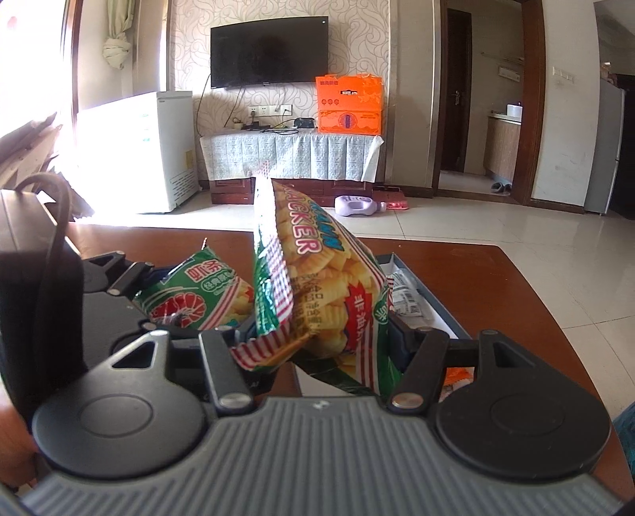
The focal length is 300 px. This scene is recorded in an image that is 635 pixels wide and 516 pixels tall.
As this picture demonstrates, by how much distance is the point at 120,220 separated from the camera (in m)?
1.846

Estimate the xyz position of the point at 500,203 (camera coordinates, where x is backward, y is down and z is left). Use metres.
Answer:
(-2.239, -0.363, -1.574)

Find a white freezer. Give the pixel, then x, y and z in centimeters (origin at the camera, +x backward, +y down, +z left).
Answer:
[159, 147], at (-168.5, -65.4, 108.9)

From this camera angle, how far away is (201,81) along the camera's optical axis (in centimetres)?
204.6

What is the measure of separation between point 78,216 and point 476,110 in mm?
3957

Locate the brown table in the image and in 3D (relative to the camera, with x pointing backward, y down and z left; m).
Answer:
(496, 286), at (-0.393, 0.064, -0.270)

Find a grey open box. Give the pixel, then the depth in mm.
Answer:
(437, 306), 304 mm

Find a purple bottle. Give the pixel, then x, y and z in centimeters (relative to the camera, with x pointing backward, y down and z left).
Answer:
(357,206), at (-182.0, -23.7, -22.5)

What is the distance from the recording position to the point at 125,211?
194.3cm

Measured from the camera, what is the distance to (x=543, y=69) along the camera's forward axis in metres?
1.641

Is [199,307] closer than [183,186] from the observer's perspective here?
Yes

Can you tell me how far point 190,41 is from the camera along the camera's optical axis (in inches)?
74.20

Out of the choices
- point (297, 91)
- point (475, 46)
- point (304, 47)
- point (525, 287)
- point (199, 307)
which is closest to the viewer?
point (199, 307)

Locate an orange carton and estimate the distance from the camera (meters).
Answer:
(349, 103), 1.662 meters

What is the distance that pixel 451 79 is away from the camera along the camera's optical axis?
112.49 inches

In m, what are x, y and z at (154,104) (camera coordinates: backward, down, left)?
(-1.540, -0.914, 1.088)

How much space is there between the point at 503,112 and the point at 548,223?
1.855 meters

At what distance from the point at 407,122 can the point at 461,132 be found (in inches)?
61.78

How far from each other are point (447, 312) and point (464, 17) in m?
3.870

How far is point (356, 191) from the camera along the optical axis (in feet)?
6.350

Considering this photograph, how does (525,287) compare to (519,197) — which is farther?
(519,197)

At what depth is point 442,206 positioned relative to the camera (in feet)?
6.914
